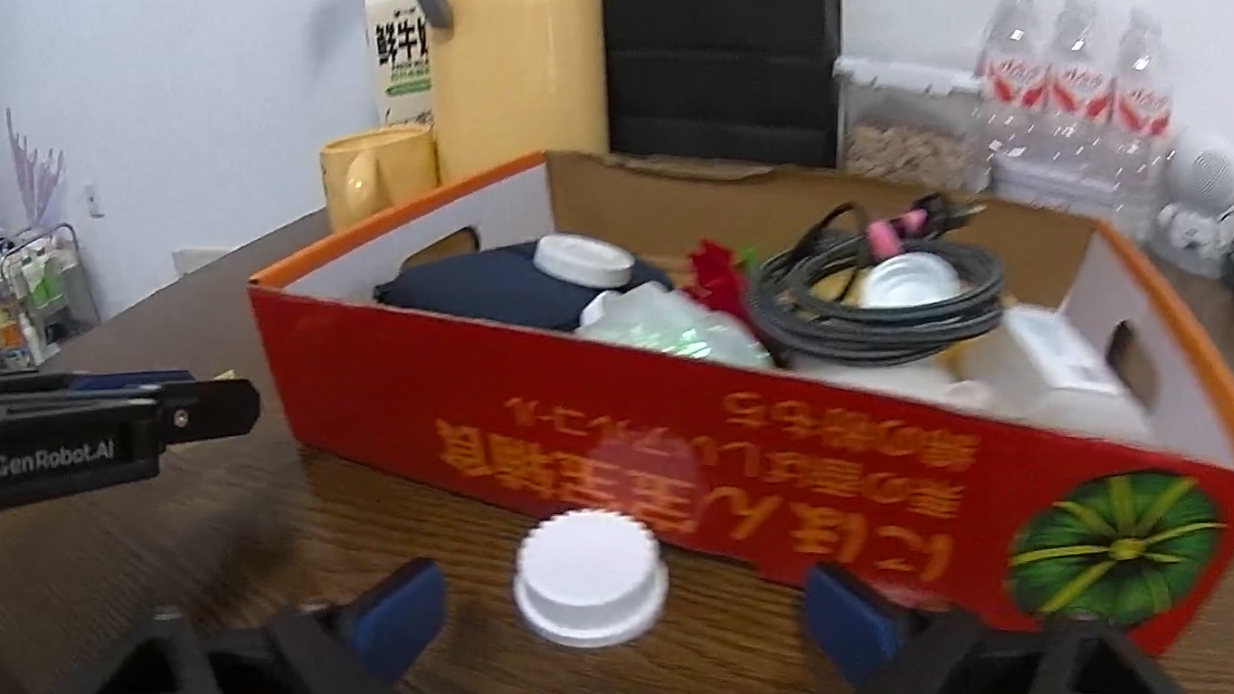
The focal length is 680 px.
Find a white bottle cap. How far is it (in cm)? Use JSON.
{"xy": [589, 571], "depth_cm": 17.5}
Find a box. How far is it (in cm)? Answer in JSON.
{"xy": [1011, 522], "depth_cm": 14.3}
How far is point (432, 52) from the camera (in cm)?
44.5
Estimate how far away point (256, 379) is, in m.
0.308
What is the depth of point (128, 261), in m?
1.221
